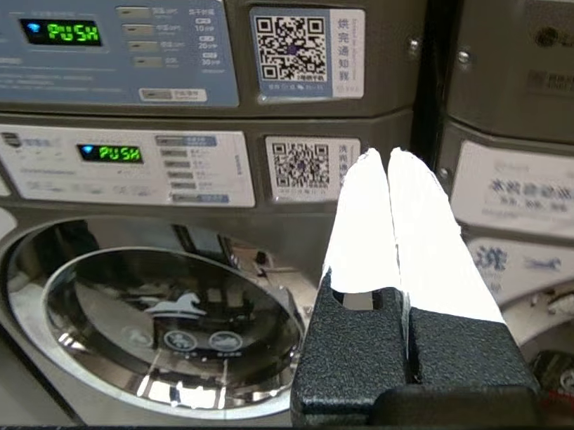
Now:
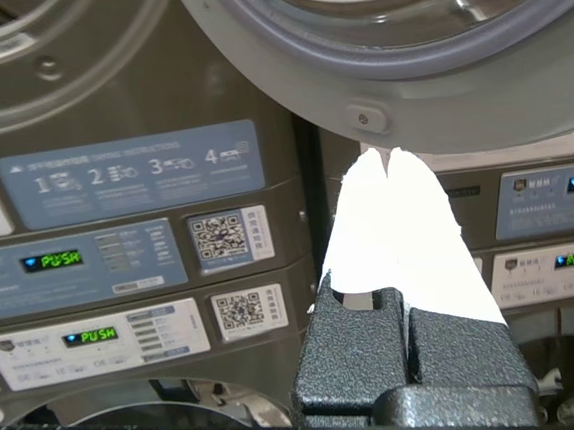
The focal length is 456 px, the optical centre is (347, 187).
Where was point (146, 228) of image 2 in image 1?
[190, 8]
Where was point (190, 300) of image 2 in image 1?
[238, 135]
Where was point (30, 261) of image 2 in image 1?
[33, 25]
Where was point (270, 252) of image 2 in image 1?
[358, 91]
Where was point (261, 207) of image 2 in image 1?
[359, 14]
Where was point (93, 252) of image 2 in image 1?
[116, 30]
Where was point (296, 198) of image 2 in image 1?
[413, 18]
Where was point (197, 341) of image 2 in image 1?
[239, 191]
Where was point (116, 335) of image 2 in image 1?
[141, 159]
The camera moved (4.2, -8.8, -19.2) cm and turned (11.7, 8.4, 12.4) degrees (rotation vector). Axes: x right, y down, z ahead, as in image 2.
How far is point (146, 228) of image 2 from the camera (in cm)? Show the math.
In image 1: (190, 8)
Lens distortion: small
With the camera's turn undone = (190, 8) rotated by (-11.7, -8.4, -12.4) degrees = (95, 145)
Parallax in y = 145 - 228 = -83 px
Pixels from centre = 145 - 187 = -42 px
Depth = (focal length * move down - pixels from centre * move ahead) / parallax = (456 * (-8.8) - (-42) * (-19.2)) / (-83) = (-4012.8 - 806.4) / (-83) = -4819.2 / (-83) = 58.1 cm
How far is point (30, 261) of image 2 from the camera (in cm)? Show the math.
In image 1: (33, 25)
Lens distortion: small
With the camera's turn undone = (33, 25) rotated by (-11.7, -8.4, -12.4) degrees = (-83, 193)
Parallax in x = -83 - 30 = -113 px
Pixels from centre = -83 - 347 = -430 px
Depth = (focal length * move right - pixels from centre * move ahead) / parallax = (456 * 4.2 - (-430) * (-19.2)) / (-113) = (1915.2 - 8256) / (-113) = -6340.8 / (-113) = 56.1 cm
